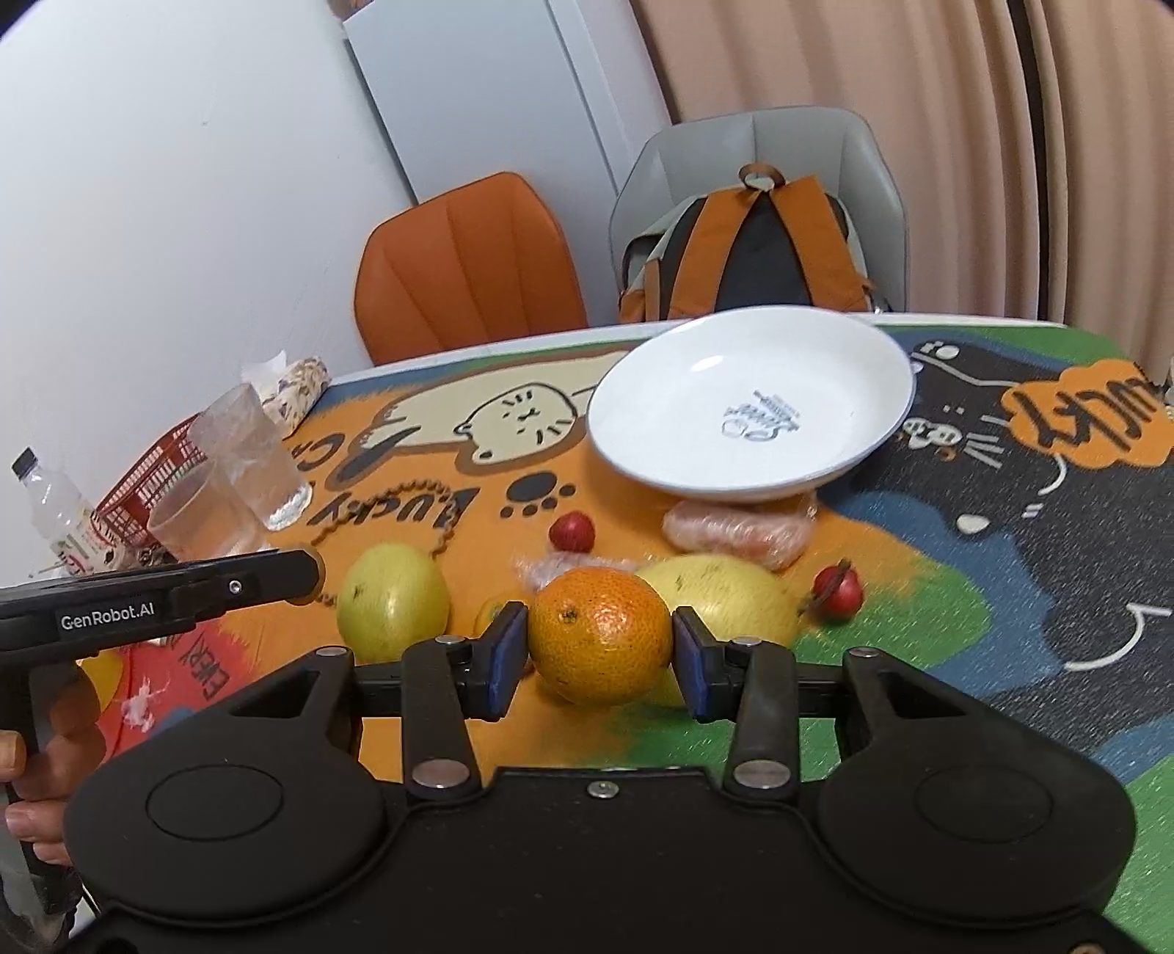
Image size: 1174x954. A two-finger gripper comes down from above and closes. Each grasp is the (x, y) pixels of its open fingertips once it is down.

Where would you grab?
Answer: [[835, 561], [836, 647]]

